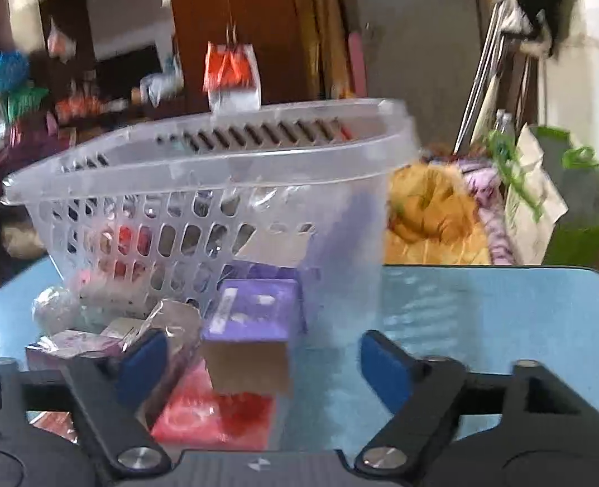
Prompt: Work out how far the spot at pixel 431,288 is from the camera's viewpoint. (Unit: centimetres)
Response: 30.3 centimeters.

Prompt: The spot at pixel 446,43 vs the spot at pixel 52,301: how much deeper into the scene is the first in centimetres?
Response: 200.5 centimeters.

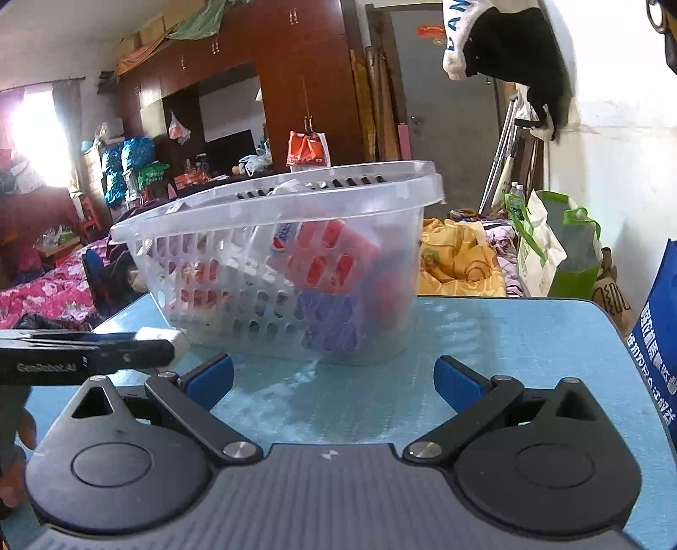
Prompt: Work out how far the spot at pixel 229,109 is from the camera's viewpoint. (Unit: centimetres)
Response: 279.6 centimeters.

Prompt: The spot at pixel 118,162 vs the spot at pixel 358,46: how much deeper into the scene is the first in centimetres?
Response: 52.0 centimeters.

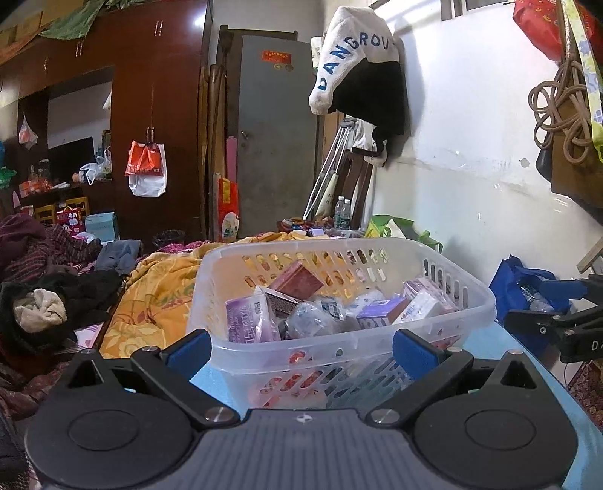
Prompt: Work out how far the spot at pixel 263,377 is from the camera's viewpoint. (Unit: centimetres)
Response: 20.5 centimeters.

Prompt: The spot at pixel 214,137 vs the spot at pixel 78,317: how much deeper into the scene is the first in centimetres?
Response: 153.3 centimeters.

